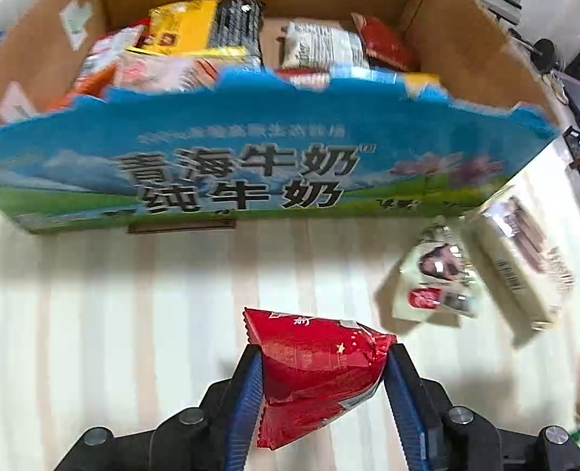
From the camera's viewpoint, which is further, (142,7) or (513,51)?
(142,7)

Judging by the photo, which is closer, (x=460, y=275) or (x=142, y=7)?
(x=460, y=275)

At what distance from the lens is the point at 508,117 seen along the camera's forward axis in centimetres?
12.0

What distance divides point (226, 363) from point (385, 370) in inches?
3.83

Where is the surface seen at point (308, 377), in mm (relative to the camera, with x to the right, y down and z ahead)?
(6, 49, 107)

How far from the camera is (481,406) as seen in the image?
174 millimetres

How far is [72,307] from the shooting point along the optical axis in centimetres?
17.3

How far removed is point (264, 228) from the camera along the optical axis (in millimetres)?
206

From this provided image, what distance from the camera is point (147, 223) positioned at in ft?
0.642

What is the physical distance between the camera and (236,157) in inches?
5.71

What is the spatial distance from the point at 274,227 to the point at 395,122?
10.4cm

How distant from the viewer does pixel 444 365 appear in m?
0.183

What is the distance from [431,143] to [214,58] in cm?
14.2

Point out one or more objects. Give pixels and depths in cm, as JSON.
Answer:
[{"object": "chocolate-stick pack", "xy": [522, 255], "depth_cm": 18.7}, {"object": "blue milk carton box", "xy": [234, 168], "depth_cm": 15.3}, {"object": "red snack packet", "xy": [316, 374], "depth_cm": 10.7}]

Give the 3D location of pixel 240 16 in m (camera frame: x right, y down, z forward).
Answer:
(-0.045, -0.183, 0.234)

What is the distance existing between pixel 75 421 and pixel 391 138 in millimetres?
232

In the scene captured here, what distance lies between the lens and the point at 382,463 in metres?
0.156

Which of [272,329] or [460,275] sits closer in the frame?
[272,329]
